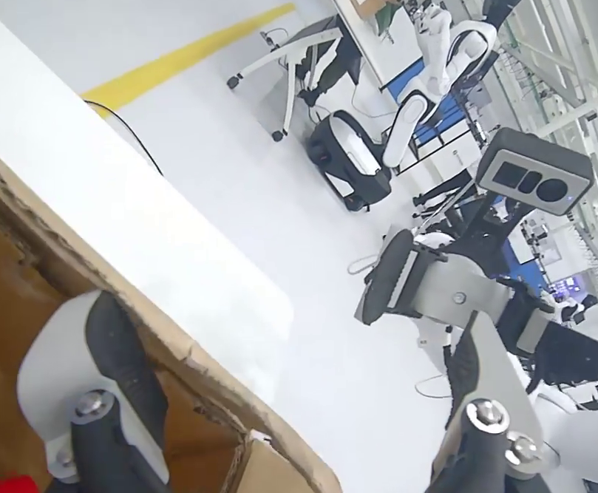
<question>Compute the depth of the point at [560, 185] in camera coordinates.
(A) 49.1 cm (B) 22.7 cm (C) 106.1 cm</question>
<answer>(B) 22.7 cm</answer>
<question>The point at [293, 6] or the point at [2, 136], which one's closer?
(A) the point at [293, 6] (B) the point at [2, 136]</question>
<answer>(B) the point at [2, 136]</answer>
<question>Where along the depth axis is the point at [330, 378], counting from the camera?
(A) 163.3 cm (B) 249.3 cm (C) 380.5 cm (D) 580.9 cm</question>
<answer>(A) 163.3 cm</answer>
<question>Can you tell if the point at [444, 298] is closer to the camera than the point at [77, 171]?
(A) Yes (B) No</question>
<answer>(A) Yes</answer>
<question>Give me the range from the camera to the point at [401, 290].
(A) 7.2 cm (B) 22.4 cm (C) 12.7 cm (D) 39.5 cm</question>
<answer>(B) 22.4 cm</answer>
